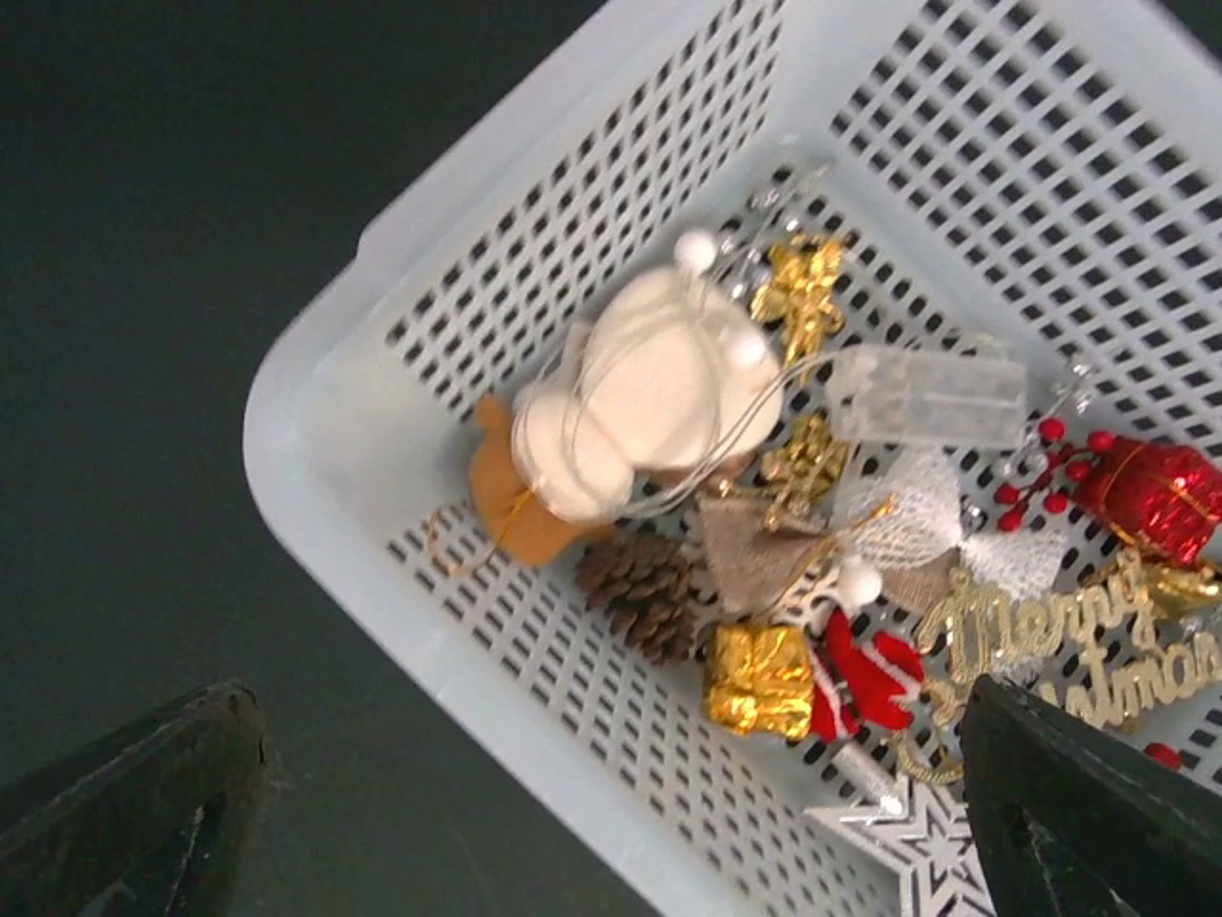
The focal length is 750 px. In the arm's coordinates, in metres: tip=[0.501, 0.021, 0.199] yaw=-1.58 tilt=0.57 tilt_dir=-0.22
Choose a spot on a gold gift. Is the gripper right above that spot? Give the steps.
Gold gift: pixel (757, 682)
Where the gripper would land: (562, 620)
Offset right in the image ≈ 0.064 m
Offset up in the image ≈ -0.021 m
Image right, in the arm's axes = (cos(yaw), sin(yaw)) = (cos(-1.58), sin(-1.58)) = (-0.009, -1.000)
Image up, in the arm's axes = (-sin(yaw), cos(yaw)) = (1.000, -0.009)
Move = offset right × image right + offset up × image up = 0.064 × (-0.009, -1.000) + (-0.021) × (1.000, -0.009) = (-0.022, -0.064) m
New position = tip + move = (0.501, 0.021) + (-0.022, -0.064) = (0.479, -0.043) m
Distance to move = √((-0.022)² + (-0.064)²) = 0.068 m
Lined up (within 0.02 m)? 0.068 ≥ 0.02, so no
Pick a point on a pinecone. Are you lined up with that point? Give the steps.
Pinecone: pixel (644, 595)
Where the gripper would land: (562, 620)
Offset right in the image ≈ 0.028 m
Offset up in the image ≈ 0.007 m
Image right, in the arm's axes = (cos(yaw), sin(yaw)) = (cos(-1.58), sin(-1.58)) = (-0.009, -1.000)
Image up, in the arm's axes = (-sin(yaw), cos(yaw)) = (1.000, -0.009)
Move = offset right × image right + offset up × image up = 0.028 × (-0.009, -1.000) + 0.007 × (1.000, -0.009) = (0.007, -0.028) m
New position = tip + move = (0.501, 0.021) + (0.007, -0.028) = (0.508, -0.007) m
Distance to move = √(0.007² + (-0.028)²) = 0.029 m
Lined up (within 0.02 m)? 0.029 ≥ 0.02, so no
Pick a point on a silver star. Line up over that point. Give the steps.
Silver star: pixel (917, 839)
Where the gripper would land: (562, 620)
Offset right in the image ≈ 0.130 m
Offset up in the image ≈ -0.082 m
Image right, in the arm's axes = (cos(yaw), sin(yaw)) = (cos(-1.58), sin(-1.58)) = (-0.009, -1.000)
Image up, in the arm's axes = (-sin(yaw), cos(yaw)) = (1.000, -0.009)
Move = offset right × image right + offset up × image up = 0.130 × (-0.009, -1.000) + (-0.082) × (1.000, -0.009) = (-0.083, -0.129) m
New position = tip + move = (0.501, 0.021) + (-0.083, -0.129) = (0.418, -0.108) m
Distance to move = √((-0.083)² + (-0.129)²) = 0.153 m
Already lined up (within 0.02 m)? 0.153 ≥ 0.02, so no
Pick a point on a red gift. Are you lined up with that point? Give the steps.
Red gift: pixel (1152, 495)
Where the gripper would land: (562, 620)
Offset right in the image ≈ 0.215 m
Offset up in the image ≈ 0.041 m
Image right, in the arm's axes = (cos(yaw), sin(yaw)) = (cos(-1.58), sin(-1.58)) = (-0.009, -1.000)
Image up, in the arm's axes = (-sin(yaw), cos(yaw)) = (1.000, -0.009)
Move = offset right × image right + offset up × image up = 0.215 × (-0.009, -1.000) + 0.041 × (1.000, -0.009) = (0.039, -0.215) m
New position = tip + move = (0.501, 0.021) + (0.039, -0.215) = (0.540, -0.194) m
Distance to move = √(0.039² + (-0.215)²) = 0.219 m
Lined up (within 0.02 m)? 0.219 ≥ 0.02, so no
